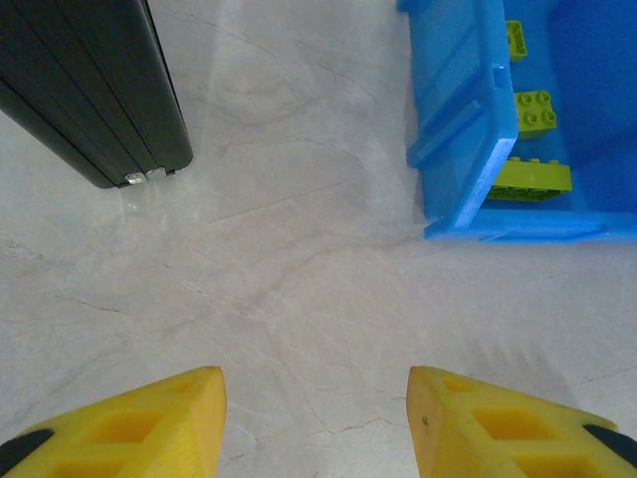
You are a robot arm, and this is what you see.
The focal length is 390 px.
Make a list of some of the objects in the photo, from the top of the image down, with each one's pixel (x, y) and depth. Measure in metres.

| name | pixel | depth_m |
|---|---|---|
| green toy brick | [515, 35] | 0.318 |
| blue plastic bin | [470, 57] | 0.213 |
| black rectangular object | [91, 81] | 0.143 |
| green toy brick | [536, 117] | 0.294 |
| green toy brick | [533, 180] | 0.272 |

